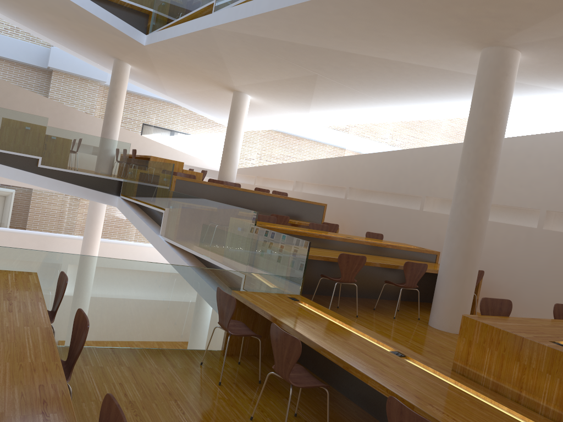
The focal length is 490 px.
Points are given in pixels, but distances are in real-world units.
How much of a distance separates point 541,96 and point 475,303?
10.1 feet

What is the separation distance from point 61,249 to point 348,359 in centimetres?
1276

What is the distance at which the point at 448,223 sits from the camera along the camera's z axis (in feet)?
18.7

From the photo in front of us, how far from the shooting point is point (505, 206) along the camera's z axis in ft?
24.2

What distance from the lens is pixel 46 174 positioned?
9.73 meters

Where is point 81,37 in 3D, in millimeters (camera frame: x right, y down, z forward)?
(-4775, -4157, 11649)

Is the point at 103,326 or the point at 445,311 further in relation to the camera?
the point at 445,311

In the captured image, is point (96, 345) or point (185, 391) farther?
point (96, 345)

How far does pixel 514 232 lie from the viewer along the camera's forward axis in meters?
7.00

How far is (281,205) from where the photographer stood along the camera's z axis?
30.3ft

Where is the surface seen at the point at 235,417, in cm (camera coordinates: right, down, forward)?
(-32, 141, 332)

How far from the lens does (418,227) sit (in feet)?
28.2

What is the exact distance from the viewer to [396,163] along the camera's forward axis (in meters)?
9.31

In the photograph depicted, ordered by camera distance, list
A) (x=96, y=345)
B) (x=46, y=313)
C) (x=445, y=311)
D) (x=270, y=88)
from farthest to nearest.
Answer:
(x=270, y=88), (x=445, y=311), (x=96, y=345), (x=46, y=313)

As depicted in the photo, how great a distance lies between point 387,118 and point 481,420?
8.06 metres

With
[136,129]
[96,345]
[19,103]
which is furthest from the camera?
[136,129]

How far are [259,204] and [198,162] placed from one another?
7.17 m

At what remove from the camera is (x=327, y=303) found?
5.89m

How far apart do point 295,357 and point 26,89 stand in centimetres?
1311

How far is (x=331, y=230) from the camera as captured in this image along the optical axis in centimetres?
905

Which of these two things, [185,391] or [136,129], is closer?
[185,391]

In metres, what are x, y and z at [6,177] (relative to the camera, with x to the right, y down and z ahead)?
(-5.18, -0.64, 9.18)

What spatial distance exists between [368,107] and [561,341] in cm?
742
